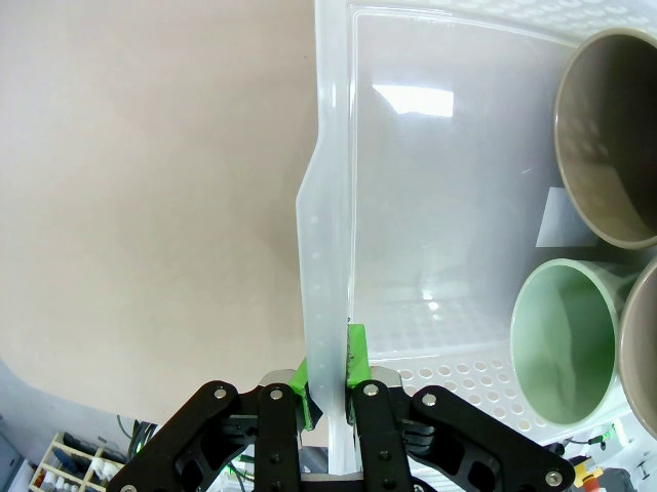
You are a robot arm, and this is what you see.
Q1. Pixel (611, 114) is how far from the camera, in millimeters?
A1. around 142 mm

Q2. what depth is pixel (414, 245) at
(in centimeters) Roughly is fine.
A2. around 21 cm

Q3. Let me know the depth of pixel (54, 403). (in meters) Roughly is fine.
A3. around 2.01 m

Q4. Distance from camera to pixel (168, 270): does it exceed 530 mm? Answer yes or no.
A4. no

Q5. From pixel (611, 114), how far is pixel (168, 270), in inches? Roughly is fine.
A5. around 11 in

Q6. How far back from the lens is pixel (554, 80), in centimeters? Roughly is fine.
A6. around 15 cm

